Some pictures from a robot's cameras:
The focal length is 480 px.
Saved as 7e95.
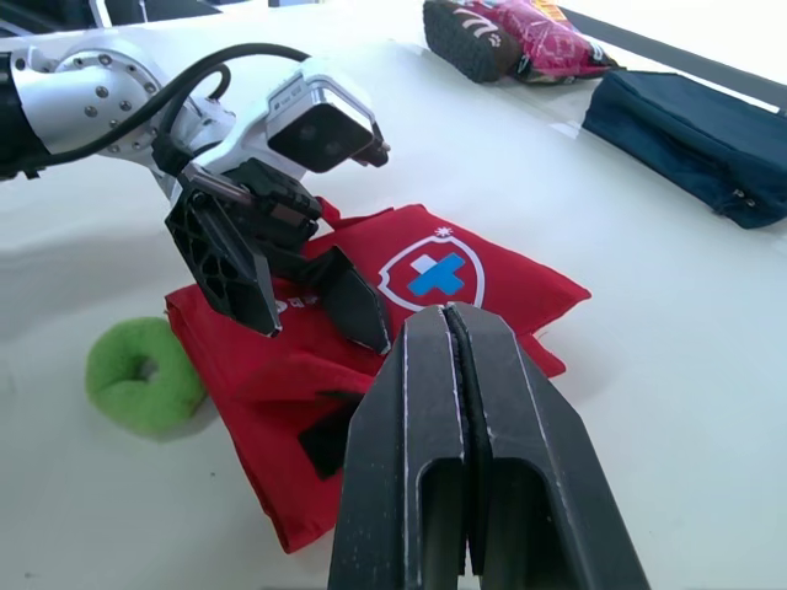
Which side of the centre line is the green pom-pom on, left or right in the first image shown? left
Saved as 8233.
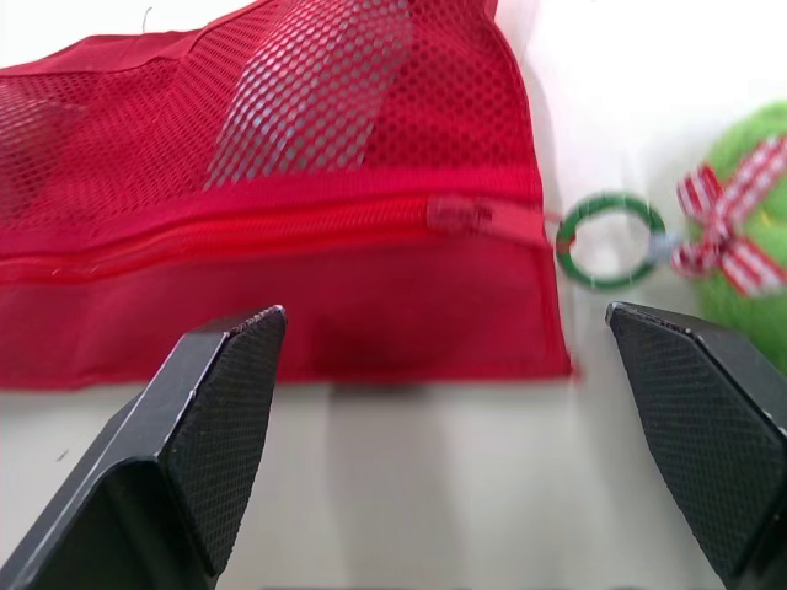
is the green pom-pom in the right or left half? right
